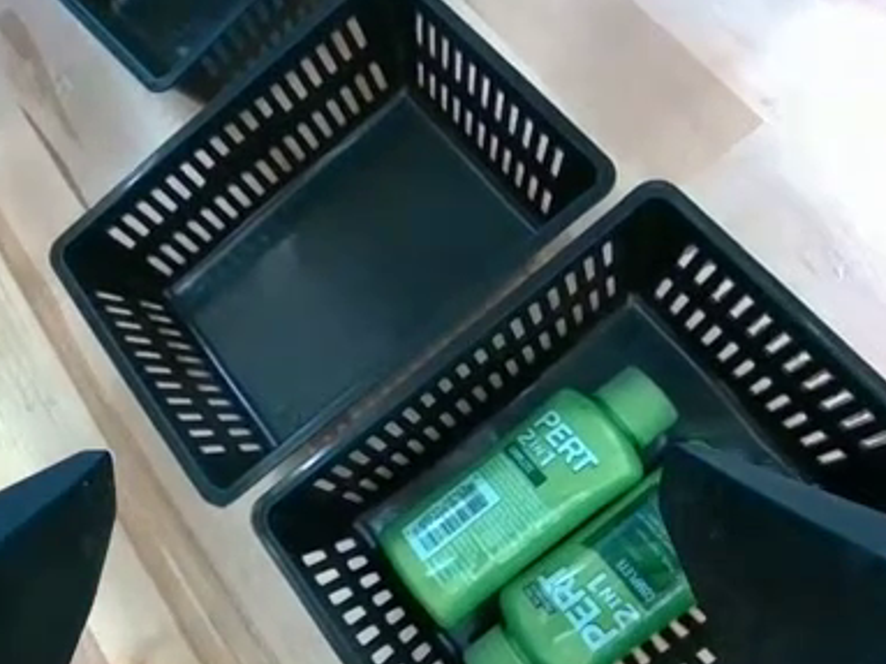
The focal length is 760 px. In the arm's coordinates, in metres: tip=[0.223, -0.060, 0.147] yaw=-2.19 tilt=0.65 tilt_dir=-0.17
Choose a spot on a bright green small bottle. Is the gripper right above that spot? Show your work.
Bright green small bottle: at (602, 593)
Spot straight below the gripper: (499, 512)
Error right in the image ≈ 0.028 m
Error up in the image ≈ -0.023 m
Image right, in the arm's axes = (cos(yaw), sin(yaw)) = (cos(-2.19), sin(-2.19)) = (-0.580, -0.814)
Image up, in the arm's axes = (-sin(yaw), cos(yaw)) = (0.814, -0.580)
Move = error right · image right + error up · image up = 0.028 · (-0.580, -0.814) + (-0.023) · (0.814, -0.580) = (-0.035, -0.009) m
Goal = tip + move = (0.223, -0.060) + (-0.035, -0.009) = (0.188, -0.069) m
Length of the move = √((-0.035)² + (-0.009)²) = 0.036 m
Lined up (within 0.02 m)? 0.036 ≥ 0.02, so no
